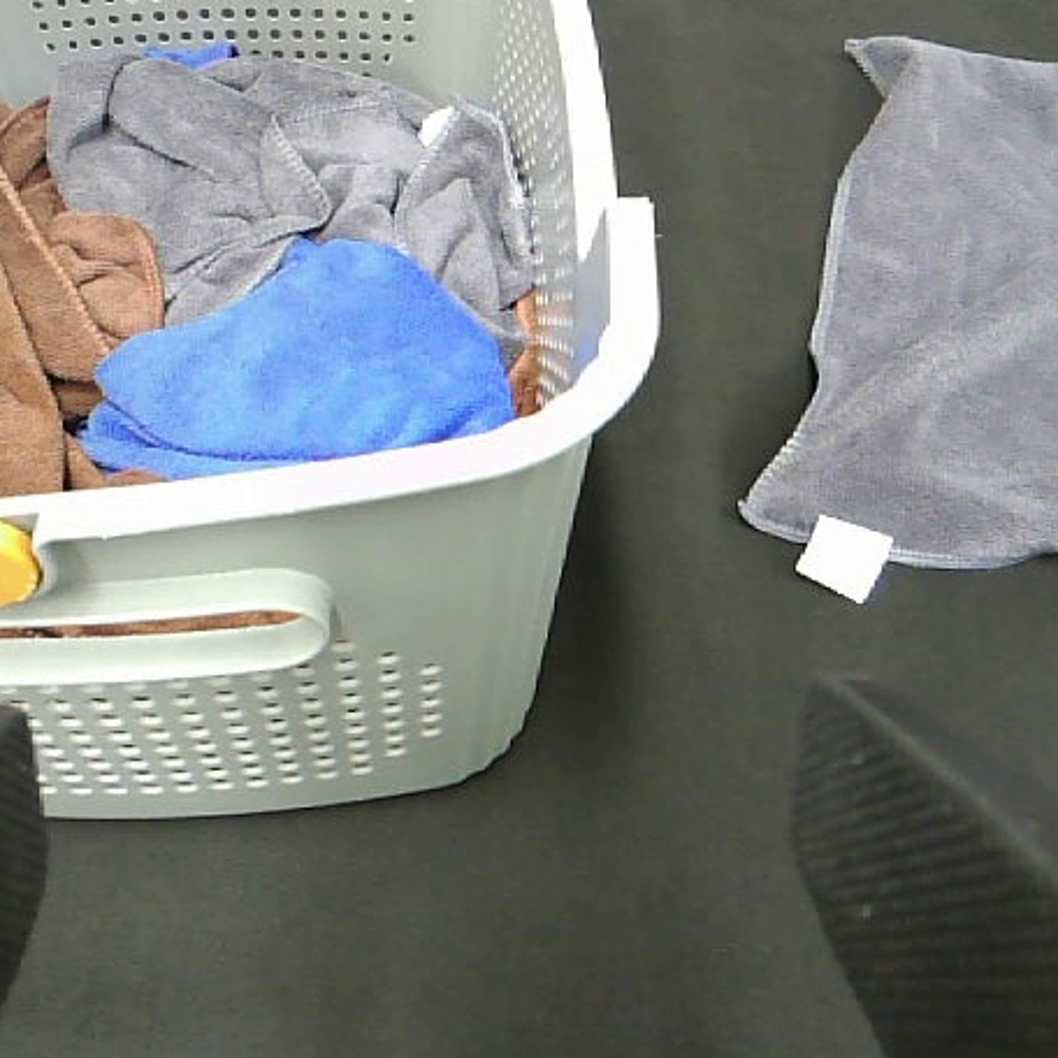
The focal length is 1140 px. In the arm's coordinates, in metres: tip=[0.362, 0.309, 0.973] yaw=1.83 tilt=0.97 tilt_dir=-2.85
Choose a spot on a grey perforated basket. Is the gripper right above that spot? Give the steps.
Grey perforated basket: pixel (363, 662)
Spot straight below the gripper: below the picture
Error right in the picture ≈ -0.012 m
Error up in the picture ≈ 0.077 m
Picture right, in the arm's axes = (cos(yaw), sin(yaw)) = (cos(1.83), sin(1.83)) = (-0.256, 0.967)
Picture up, in the arm's axes = (-sin(yaw), cos(yaw)) = (-0.967, -0.256)
Move = error right · picture right + error up · picture up = -0.012 · (-0.256, 0.967) + 0.077 · (-0.967, -0.256) = (-0.071, -0.031) m
Target = tip + move = (0.362, 0.309) + (-0.071, -0.031) = (0.291, 0.278) m
Length of the move = √((-0.071)² + (-0.031)²) = 0.077 m
Lined up (within 0.02 m)? 0.077 ≥ 0.02, so no
